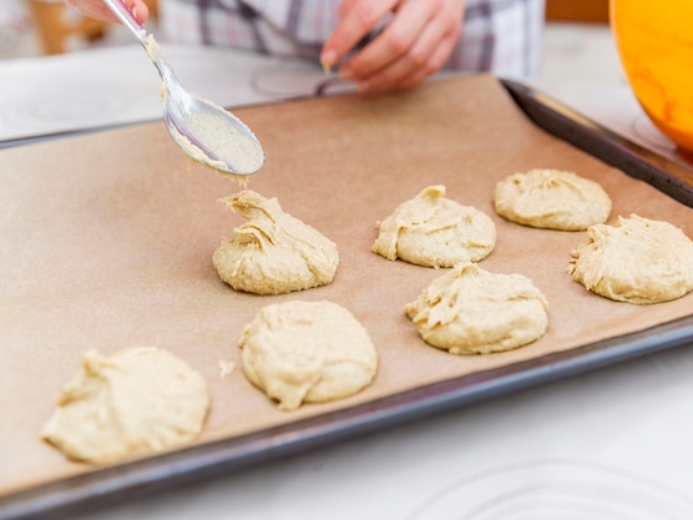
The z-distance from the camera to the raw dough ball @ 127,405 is 49.3 cm.
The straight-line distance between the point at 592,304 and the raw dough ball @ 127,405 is 24.2 cm.
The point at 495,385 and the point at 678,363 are 10.3 cm apart.
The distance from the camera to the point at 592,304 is 59.3 cm.
